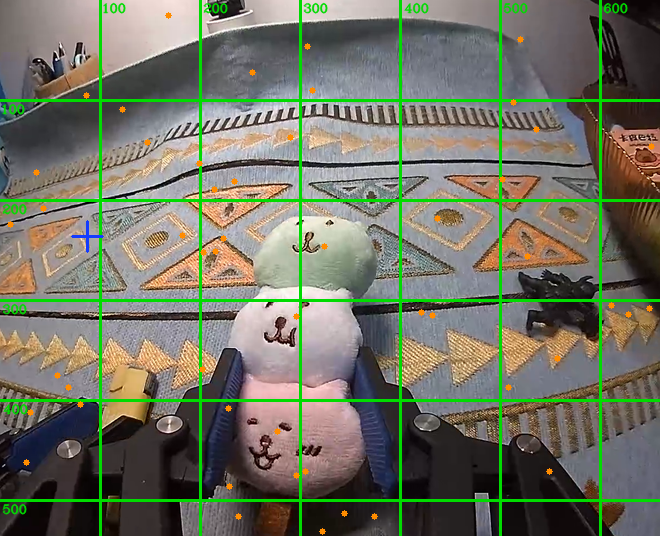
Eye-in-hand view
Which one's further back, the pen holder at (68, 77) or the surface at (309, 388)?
the pen holder at (68, 77)

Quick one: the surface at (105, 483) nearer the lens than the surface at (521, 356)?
yes

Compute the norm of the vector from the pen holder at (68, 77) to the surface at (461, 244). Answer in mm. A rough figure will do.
420 mm

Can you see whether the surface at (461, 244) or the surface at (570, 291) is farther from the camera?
the surface at (461, 244)

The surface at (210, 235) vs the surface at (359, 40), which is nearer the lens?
the surface at (210, 235)

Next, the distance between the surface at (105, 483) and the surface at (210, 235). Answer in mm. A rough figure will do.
180 mm

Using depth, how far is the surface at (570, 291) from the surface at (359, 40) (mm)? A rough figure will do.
277 mm

